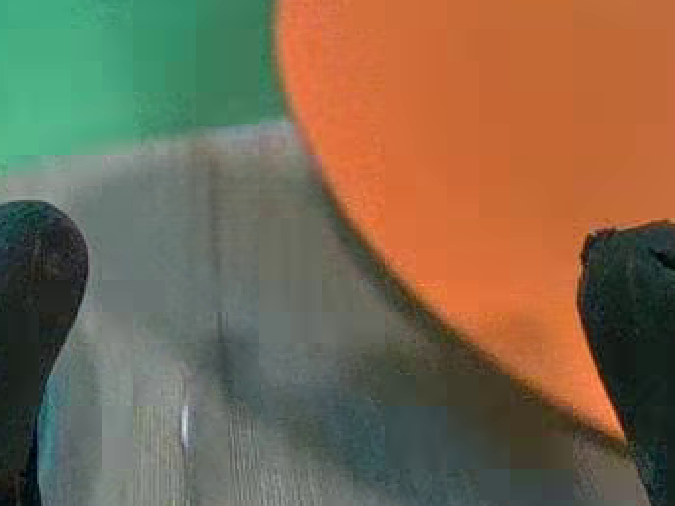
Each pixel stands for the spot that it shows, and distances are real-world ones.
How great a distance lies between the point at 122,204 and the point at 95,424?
0.122 metres

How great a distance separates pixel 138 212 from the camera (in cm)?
34.3

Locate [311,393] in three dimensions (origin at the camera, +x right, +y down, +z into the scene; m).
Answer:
(-0.009, 0.043, 0.254)

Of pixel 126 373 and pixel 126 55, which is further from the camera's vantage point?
pixel 126 55

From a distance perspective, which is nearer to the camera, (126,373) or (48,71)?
(126,373)

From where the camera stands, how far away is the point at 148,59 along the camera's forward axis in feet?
1.151

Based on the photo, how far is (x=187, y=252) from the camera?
0.318 metres

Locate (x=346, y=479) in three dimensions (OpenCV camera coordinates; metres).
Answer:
(0.002, 0.063, 0.232)

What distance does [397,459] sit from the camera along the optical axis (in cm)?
23.5

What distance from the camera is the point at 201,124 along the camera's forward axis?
1.233 feet

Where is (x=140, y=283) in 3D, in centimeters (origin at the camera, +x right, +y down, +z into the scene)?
(-7.5, 1.2, 30.5)

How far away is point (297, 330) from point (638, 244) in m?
0.189

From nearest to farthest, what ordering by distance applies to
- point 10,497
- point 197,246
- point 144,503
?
point 10,497, point 144,503, point 197,246

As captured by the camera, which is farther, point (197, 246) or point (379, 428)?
point (197, 246)

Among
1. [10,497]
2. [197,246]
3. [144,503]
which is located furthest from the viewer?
[197,246]

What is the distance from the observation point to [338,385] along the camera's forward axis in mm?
255

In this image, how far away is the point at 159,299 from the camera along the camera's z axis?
296 mm

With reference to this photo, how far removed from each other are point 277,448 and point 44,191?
18.8 centimetres

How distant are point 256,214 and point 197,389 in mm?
93

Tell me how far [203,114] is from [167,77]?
0.025 meters

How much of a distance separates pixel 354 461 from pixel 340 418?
0.050 ft

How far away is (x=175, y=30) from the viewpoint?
34.5 cm

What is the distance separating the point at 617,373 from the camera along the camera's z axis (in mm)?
97
